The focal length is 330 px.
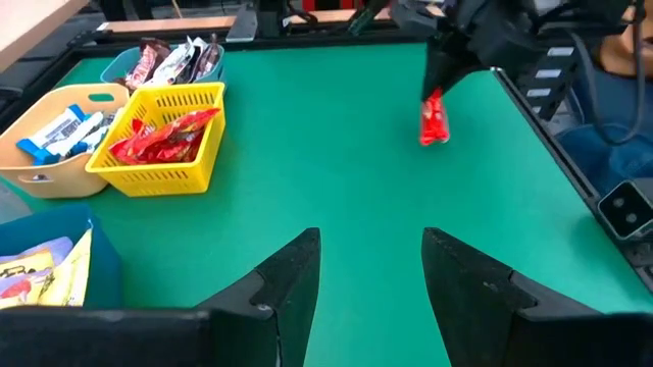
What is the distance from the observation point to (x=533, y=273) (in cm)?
29.2

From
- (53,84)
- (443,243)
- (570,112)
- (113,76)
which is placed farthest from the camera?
(570,112)

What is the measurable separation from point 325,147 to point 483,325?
0.36m

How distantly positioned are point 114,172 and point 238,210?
0.12 metres

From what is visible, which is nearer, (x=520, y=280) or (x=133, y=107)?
(x=520, y=280)

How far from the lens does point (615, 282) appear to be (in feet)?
0.93

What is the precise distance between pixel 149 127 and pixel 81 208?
144 millimetres

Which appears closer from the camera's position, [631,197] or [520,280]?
[520,280]

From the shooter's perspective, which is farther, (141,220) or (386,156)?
(386,156)

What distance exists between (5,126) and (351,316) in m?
0.54

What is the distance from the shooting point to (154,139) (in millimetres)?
339

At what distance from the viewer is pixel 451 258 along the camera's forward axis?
0.08 metres

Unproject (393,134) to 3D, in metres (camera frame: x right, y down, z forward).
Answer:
(0.082, -0.068, 0.427)

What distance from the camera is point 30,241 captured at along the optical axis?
0.28 meters

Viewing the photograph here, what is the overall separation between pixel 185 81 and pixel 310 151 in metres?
0.20

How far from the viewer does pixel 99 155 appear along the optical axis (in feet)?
1.10

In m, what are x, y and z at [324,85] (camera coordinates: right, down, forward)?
(-0.007, -0.158, 0.513)

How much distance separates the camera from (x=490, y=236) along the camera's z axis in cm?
31.9

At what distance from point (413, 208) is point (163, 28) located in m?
0.64

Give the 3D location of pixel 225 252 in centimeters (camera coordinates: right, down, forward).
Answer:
(-9.9, 6.3, 31.7)

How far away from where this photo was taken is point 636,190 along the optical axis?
28.5 cm

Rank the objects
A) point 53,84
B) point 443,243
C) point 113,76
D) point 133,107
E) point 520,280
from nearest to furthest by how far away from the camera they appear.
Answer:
point 520,280, point 443,243, point 133,107, point 113,76, point 53,84

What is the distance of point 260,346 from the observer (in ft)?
0.17
